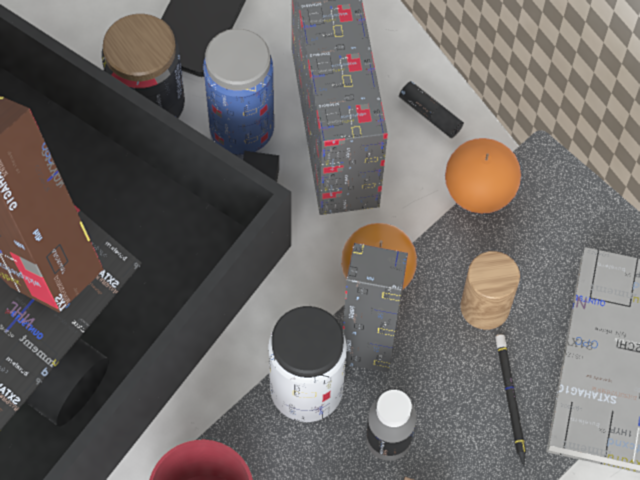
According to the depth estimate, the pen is 5 feet from the camera.
